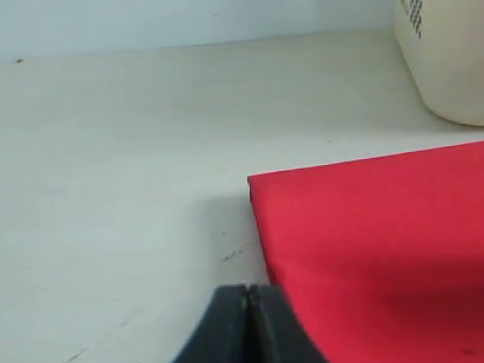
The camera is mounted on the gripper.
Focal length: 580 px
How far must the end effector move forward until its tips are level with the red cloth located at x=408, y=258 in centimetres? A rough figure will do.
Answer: Approx. 21 centimetres.
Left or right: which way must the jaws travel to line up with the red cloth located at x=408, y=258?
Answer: Right.
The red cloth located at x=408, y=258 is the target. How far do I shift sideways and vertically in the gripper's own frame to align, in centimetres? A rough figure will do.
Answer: Right: 10 centimetres, then down: 10 centimetres.
